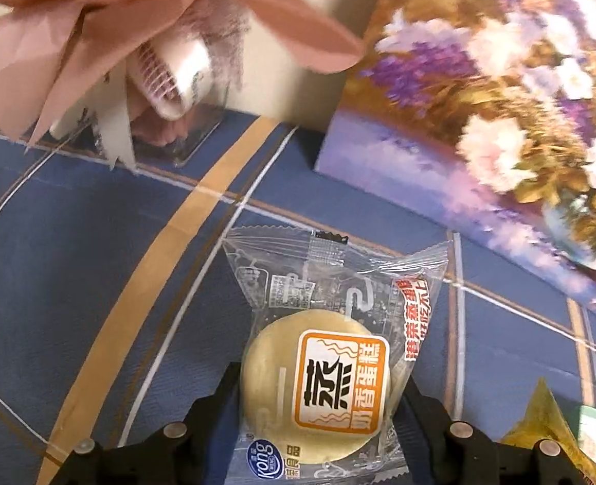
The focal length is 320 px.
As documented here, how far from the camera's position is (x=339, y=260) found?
0.10 m

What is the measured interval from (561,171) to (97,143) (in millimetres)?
473

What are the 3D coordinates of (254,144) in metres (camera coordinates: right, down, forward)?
(-0.046, -0.104, 0.320)

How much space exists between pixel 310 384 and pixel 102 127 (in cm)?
23.1

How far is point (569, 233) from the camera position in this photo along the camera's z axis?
0.835 ft

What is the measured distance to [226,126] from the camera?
0.34m

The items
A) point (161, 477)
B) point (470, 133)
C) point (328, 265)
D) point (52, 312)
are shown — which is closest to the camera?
point (161, 477)

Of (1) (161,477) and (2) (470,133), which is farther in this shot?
(2) (470,133)

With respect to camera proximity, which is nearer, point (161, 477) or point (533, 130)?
point (161, 477)

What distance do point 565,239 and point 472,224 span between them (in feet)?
0.40

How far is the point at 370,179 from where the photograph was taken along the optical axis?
11.70 inches

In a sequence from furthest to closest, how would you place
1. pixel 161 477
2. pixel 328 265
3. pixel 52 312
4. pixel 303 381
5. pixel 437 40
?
pixel 437 40, pixel 52 312, pixel 328 265, pixel 303 381, pixel 161 477

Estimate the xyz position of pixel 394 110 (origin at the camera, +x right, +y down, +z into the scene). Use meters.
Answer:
(0.082, -0.119, 0.254)

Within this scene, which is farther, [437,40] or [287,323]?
[437,40]

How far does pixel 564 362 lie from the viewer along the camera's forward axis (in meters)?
0.23

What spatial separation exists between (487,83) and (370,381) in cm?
26.4

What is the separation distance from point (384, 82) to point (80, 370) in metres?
0.31

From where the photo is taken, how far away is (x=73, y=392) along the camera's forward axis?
138mm

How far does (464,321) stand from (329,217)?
146 mm

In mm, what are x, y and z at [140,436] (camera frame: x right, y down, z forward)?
(-90, 102, 134)

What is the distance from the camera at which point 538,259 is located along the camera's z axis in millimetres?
285

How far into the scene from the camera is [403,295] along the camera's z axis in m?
0.09

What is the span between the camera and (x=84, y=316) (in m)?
0.17
